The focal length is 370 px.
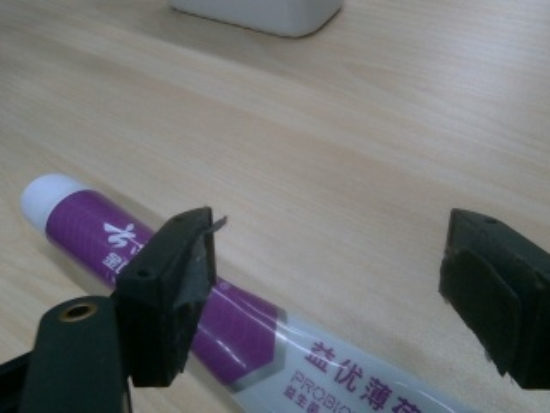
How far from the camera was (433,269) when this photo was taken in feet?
0.503

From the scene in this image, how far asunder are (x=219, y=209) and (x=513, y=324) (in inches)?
5.57

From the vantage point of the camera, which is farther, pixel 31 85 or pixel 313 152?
pixel 31 85

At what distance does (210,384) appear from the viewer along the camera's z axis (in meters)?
0.141

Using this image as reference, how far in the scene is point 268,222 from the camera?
0.179 m

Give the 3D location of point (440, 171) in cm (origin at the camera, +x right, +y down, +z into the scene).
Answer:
(8.3, -1.8, 18.2)

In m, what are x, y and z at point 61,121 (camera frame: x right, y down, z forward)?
(-0.138, -0.055, 0.248)

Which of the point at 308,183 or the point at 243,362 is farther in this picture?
the point at 308,183

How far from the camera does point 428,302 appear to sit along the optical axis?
0.146 meters

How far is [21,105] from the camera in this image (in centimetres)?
26.5

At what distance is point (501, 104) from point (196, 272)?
199 millimetres

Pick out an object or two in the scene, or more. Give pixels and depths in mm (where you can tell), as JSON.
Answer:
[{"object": "tube", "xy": [215, 317], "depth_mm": 131}, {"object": "tub", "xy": [263, 14]}]

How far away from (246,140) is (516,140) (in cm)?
14.4

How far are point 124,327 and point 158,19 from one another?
305mm

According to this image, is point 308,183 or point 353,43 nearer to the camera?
point 308,183

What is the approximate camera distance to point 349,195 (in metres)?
0.181

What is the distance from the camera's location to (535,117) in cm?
19.2

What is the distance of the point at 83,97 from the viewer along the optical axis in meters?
0.260
